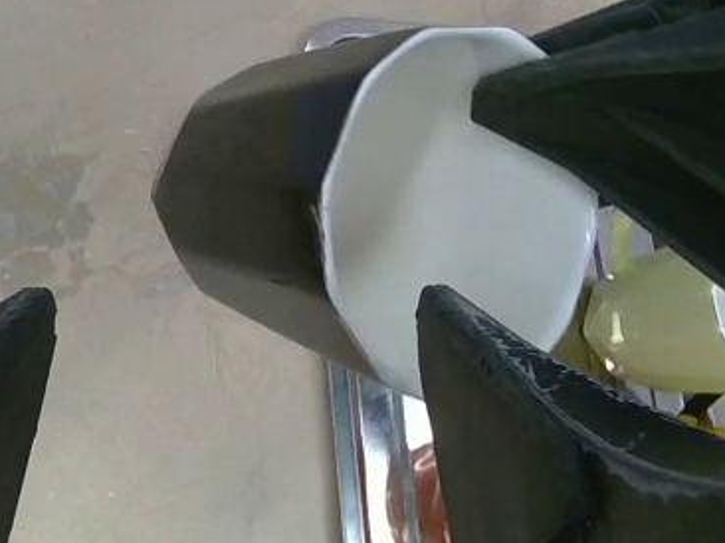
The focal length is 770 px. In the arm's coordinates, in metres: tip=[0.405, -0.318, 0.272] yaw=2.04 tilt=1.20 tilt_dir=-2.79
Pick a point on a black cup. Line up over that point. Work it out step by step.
Black cup: pixel (256, 197)
Spot straight below the gripper: (101, 396)
Error right in the picture ≈ 0.007 m
Error up in the picture ≈ 0.025 m
Picture right, in the arm's axes = (cos(yaw), sin(yaw)) = (cos(2.04), sin(2.04)) = (-0.452, 0.892)
Picture up, in the arm's axes = (-sin(yaw), cos(yaw)) = (-0.892, -0.452)
Move = error right · picture right + error up · picture up = 0.007 · (-0.452, 0.892) + 0.025 · (-0.892, -0.452) = (-0.025, -0.005) m
Target = tip + move = (0.405, -0.318) + (-0.025, -0.005) = (0.380, -0.323) m
Length of the move = √((-0.025)² + (-0.005)²) = 0.025 m
Lined up before moving (within 0.02 m)? 0.025 ≥ 0.02, so no
